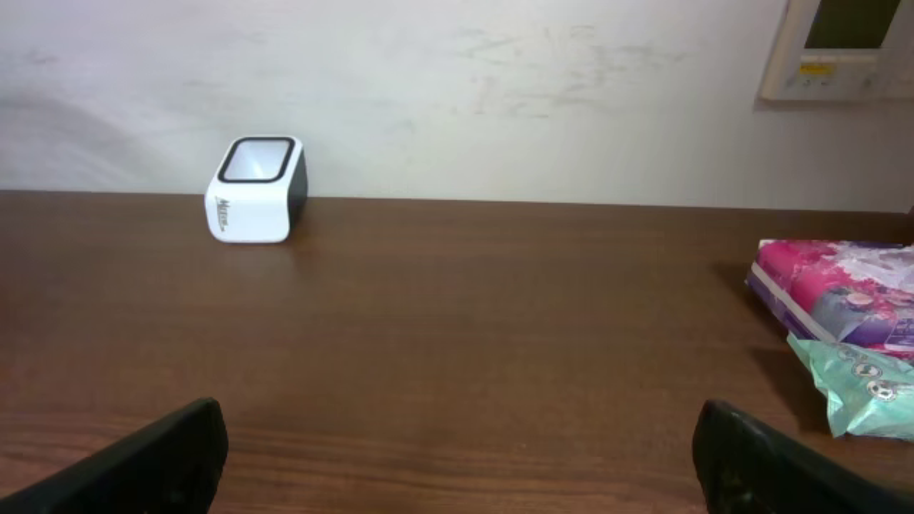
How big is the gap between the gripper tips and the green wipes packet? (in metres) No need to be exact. The gap is 0.32 m.
